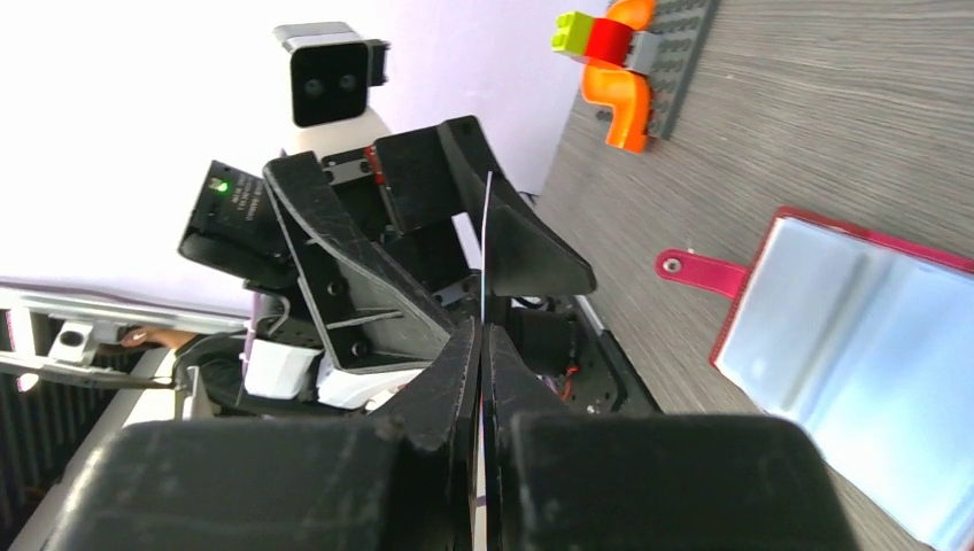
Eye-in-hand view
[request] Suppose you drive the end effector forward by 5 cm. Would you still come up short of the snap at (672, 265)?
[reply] Yes.
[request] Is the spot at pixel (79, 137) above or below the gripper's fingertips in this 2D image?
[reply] Above.
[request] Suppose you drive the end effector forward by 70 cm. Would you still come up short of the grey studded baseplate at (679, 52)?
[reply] No.
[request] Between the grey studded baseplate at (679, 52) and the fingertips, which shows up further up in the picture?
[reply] The grey studded baseplate at (679, 52).
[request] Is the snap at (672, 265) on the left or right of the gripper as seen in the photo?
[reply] Right.
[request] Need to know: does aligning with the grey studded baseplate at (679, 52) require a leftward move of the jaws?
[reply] No.
